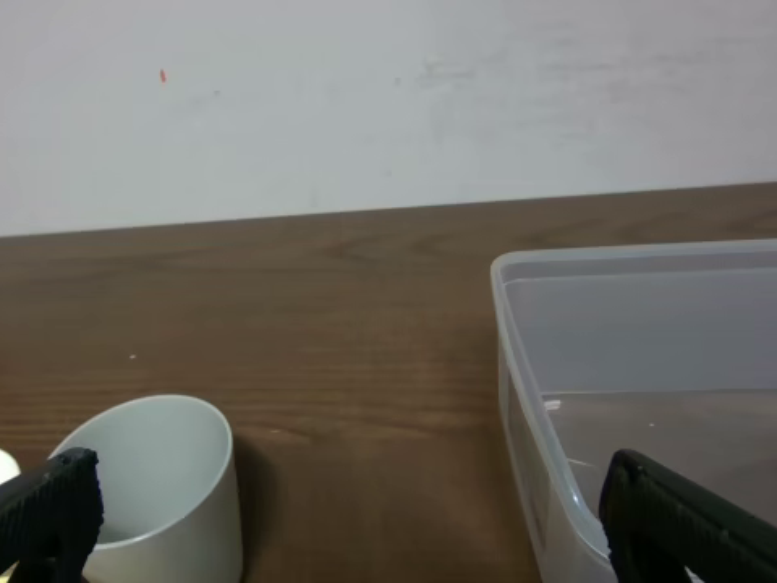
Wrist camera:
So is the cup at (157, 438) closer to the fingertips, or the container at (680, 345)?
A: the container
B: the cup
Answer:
B
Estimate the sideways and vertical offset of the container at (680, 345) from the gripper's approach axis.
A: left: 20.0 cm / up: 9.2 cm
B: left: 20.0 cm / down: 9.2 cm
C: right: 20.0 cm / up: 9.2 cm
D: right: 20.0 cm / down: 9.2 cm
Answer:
D
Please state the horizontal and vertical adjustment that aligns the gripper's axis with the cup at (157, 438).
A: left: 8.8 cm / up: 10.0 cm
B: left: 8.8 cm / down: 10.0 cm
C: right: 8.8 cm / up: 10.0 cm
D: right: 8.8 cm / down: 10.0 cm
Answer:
B
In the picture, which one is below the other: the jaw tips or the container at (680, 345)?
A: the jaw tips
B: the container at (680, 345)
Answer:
A
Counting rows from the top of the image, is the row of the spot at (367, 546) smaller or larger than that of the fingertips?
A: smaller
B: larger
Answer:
B
